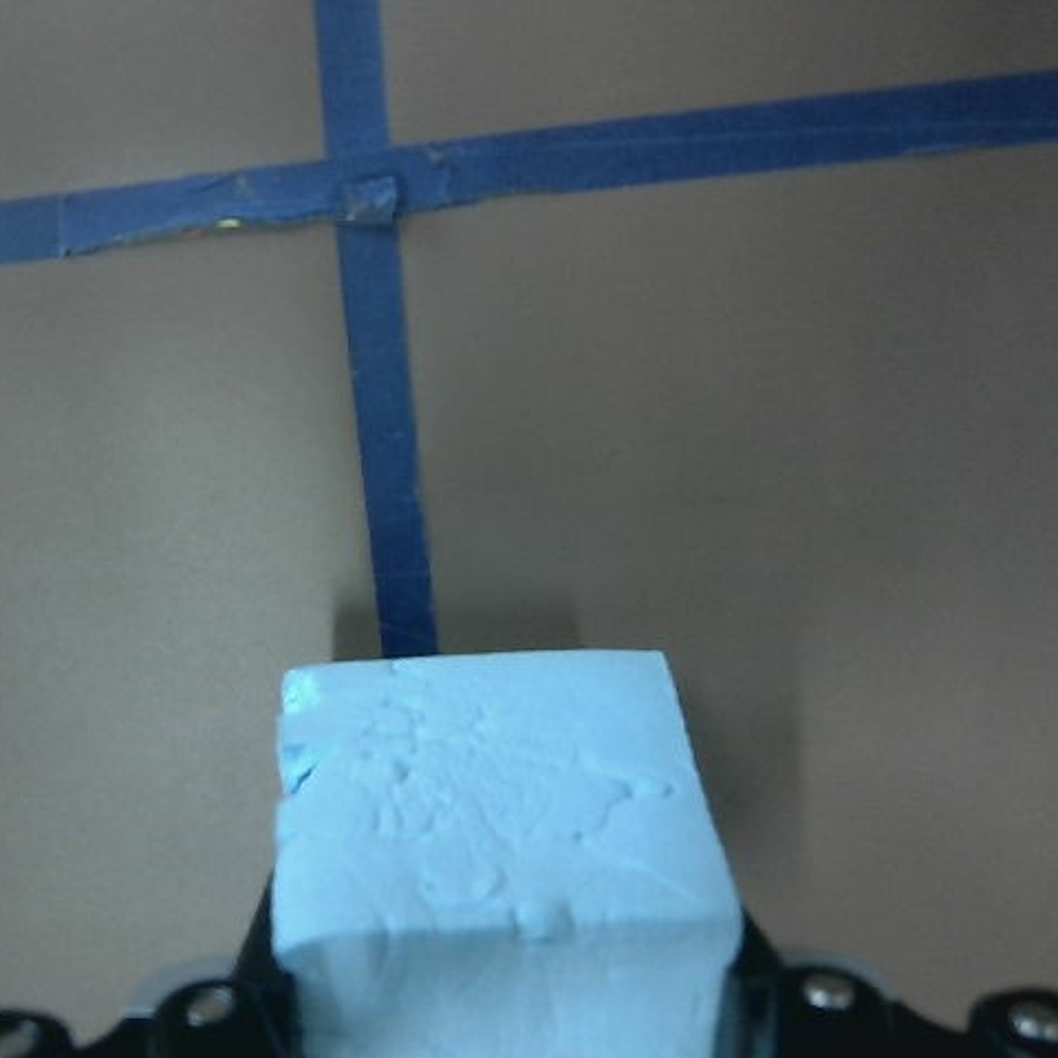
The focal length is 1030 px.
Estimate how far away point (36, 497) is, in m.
0.18
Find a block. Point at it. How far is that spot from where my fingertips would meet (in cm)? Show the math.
Where the fingertips would meet: at (487, 898), depth ≈ 16.0 cm
Block: at (503, 880), depth ≈ 12.3 cm
Forward = object depth - fingertip depth = 12.3 - 16.0 = -3.7 cm
Right of the fingertips ≈ -0.1 cm
Down from the fingertips ≈ -1.6 cm
Distance = sqrt(forward^2 + right^2 + down^2) = sqrt((-3.7)^2 + (-0.1)^2 + (-1.6)^2) = 4.0 cm
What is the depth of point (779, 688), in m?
0.18
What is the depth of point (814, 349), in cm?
16.3
